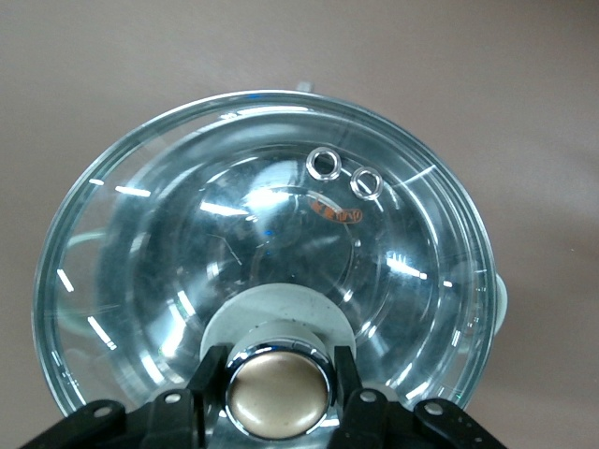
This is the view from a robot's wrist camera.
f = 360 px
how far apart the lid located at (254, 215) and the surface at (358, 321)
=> 3.8 inches.
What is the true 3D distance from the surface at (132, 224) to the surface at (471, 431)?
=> 7.6 inches.
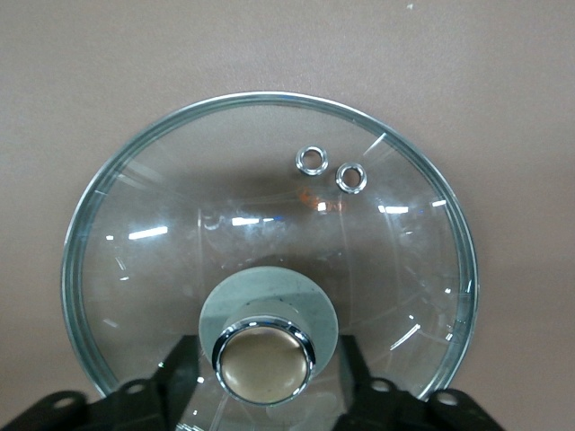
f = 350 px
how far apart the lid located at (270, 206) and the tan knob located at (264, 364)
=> 3.3 inches.
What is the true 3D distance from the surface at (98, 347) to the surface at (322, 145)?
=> 7.2 inches.
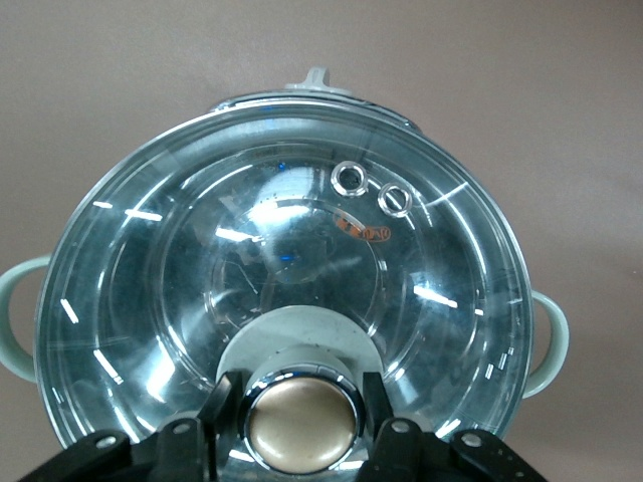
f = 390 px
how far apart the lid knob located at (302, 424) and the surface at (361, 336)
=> 1.7 inches.
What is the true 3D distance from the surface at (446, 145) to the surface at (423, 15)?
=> 3.9 inches.
